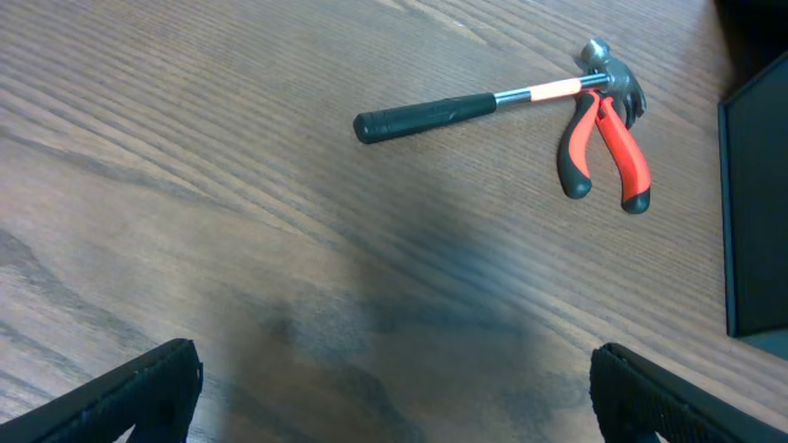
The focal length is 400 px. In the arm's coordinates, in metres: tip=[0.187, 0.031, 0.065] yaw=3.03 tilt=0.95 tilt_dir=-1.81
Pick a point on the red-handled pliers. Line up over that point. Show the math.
Red-handled pliers: pixel (595, 110)
Where the gripper would land: (361, 391)
Offset right in the image ≈ 0.135 m
Offset up in the image ≈ 0.161 m
Image right, in the arm's axes = (cos(yaw), sin(yaw)) = (cos(3.03), sin(3.03)) = (-0.994, 0.111)
Image up, in the arm's axes = (-sin(yaw), cos(yaw)) = (-0.111, -0.994)
Move = offset right × image right + offset up × image up = 0.135 × (-0.994, 0.111) + 0.161 × (-0.111, -0.994) = (-0.152, -0.145) m
New position = tip + move = (0.187, 0.031) + (-0.152, -0.145) = (0.035, -0.114) m
Distance to move = √((-0.152)² + (-0.145)²) = 0.210 m
Lined up before moving (within 0.02 m)? 0.210 ≥ 0.02, so no
